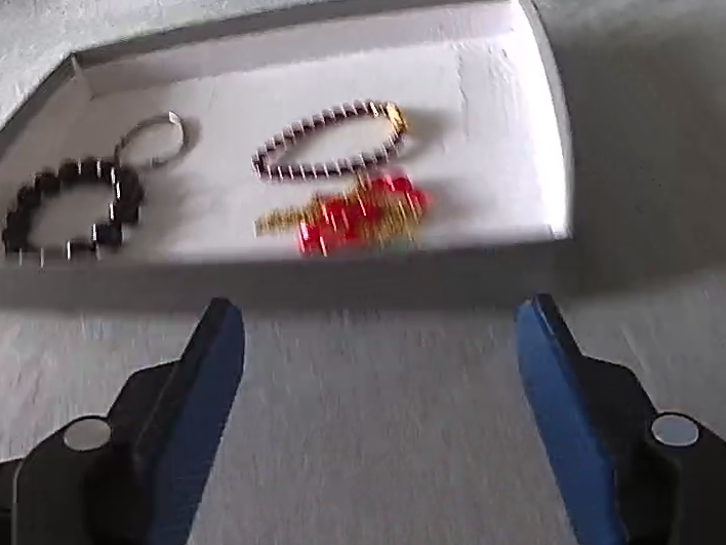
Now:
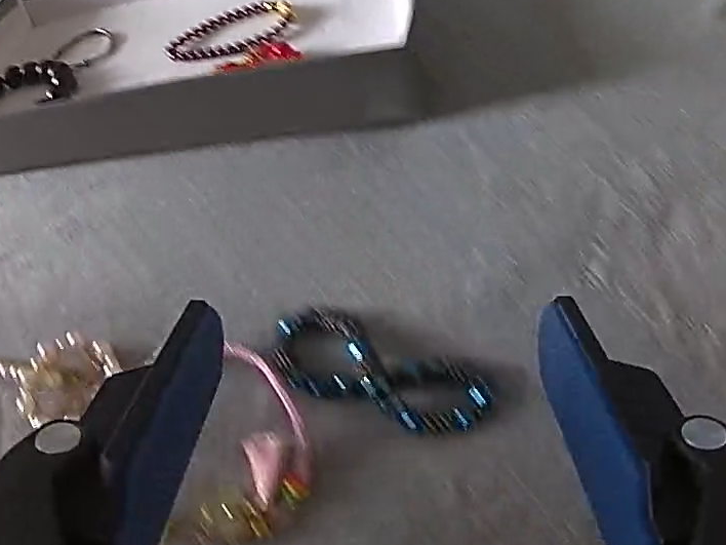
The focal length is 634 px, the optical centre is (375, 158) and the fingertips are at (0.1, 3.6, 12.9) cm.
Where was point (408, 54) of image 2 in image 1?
[571, 241]
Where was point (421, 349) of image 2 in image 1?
out of view
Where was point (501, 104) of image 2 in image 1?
[667, 282]
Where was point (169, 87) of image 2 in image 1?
[264, 263]
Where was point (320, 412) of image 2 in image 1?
out of view
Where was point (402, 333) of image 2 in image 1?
out of view
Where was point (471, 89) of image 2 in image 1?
[628, 256]
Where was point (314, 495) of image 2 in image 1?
out of view
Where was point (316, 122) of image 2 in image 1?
[446, 304]
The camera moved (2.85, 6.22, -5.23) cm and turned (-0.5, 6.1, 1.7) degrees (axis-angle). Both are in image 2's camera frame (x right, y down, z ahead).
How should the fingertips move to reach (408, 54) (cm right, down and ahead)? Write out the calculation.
In image 1: (571, 241)
Lens distortion: small
With the camera's turn undone = (571, 241) rotated by (0.5, -6.1, -1.7) degrees = (501, 229)
Disparity in y = 229 - 54 = 175 px
Pixels from centre = 229 - 158 = 71 px
Depth = (focal length * move down - pixels from centre * move ahead) / disparity = (634 * 6.22 - 71 * (-5.23)) / 175 = (3943.48 - (-371.33)) / 175 = 4314.81 / 175 = 24.7 cm
Right of the camera = (x - centre x) * depth / focal length = (408 - 375) * 24.7 / 634 = 1.3 cm
Down from the camera = (y - centre y) * depth / focal length = (54 - 158) * 24.7 / 634 = -4.1 cm
From the fingertips = (right, down, depth) - fingertips = (1.3, -4.1, 24.7) - (0.1, 3.6, 12.9) = (1.2, -7.7, 11.8) cm
Is that point where the fingertips would close? no
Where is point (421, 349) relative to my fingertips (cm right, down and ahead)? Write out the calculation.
In image 1: out of view, so can't triangulate
Depth by eye ~ 18.2 cm
Right of the camera ~ 1.4 cm
Down from the camera ~ 5.7 cm
From the fingertips = (right, down, depth) - fingertips = (1.4, 5.7, 18.2) - (0.1, 3.6, 12.9) = (1.3, 2.1, 5.3) cm
Is that point where the fingertips would close? no
